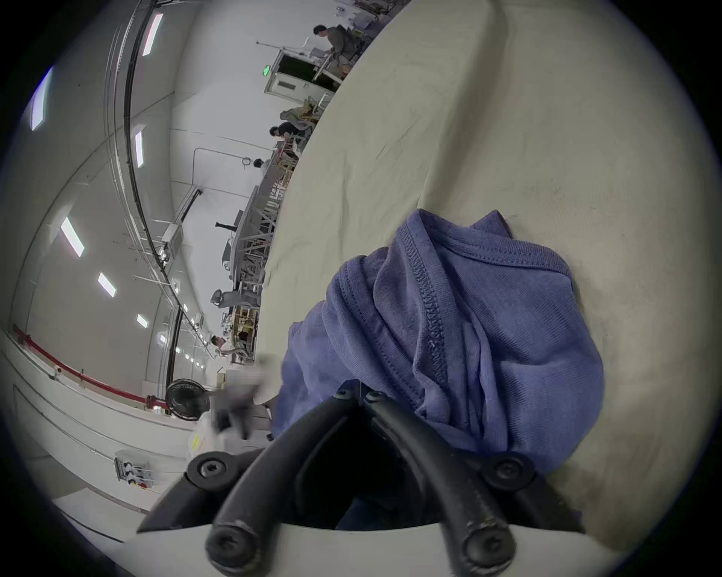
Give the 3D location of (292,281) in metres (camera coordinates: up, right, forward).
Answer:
(0.015, -0.146, 0.444)

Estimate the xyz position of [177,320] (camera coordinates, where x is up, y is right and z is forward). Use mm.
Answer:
(-1456, -8263, 7225)

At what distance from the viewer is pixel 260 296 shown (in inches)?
106.99

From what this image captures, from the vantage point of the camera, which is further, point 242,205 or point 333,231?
point 242,205

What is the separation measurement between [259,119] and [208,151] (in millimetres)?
2349

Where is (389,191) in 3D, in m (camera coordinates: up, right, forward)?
(0.085, 0.025, 0.173)

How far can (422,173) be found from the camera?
0.14 meters

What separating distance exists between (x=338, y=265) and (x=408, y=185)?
0.397ft

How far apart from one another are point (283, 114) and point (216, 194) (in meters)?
5.93

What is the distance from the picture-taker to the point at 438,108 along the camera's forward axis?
0.13m

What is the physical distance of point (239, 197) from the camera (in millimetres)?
7465

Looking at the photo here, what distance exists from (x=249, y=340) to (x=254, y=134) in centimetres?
644.0

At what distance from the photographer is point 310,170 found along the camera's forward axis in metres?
0.61

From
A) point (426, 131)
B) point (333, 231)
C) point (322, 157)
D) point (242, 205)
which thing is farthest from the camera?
point (242, 205)

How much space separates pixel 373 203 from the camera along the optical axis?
0.637 feet

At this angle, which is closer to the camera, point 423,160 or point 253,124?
point 423,160

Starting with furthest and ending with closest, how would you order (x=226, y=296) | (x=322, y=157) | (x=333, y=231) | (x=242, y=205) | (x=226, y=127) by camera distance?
(x=242, y=205)
(x=226, y=127)
(x=226, y=296)
(x=322, y=157)
(x=333, y=231)

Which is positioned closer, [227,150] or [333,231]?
[333,231]

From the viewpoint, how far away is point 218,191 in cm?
701.4

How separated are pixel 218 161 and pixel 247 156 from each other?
1244mm

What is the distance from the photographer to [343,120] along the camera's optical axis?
413 mm

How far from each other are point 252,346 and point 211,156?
702.4 cm

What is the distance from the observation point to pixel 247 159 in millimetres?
6080
